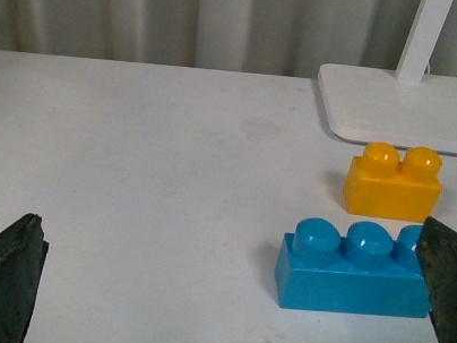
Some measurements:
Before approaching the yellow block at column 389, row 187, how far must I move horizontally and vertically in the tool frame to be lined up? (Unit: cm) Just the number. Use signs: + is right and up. [+15.2, -13.7]
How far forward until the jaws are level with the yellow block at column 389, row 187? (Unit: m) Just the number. 0.212
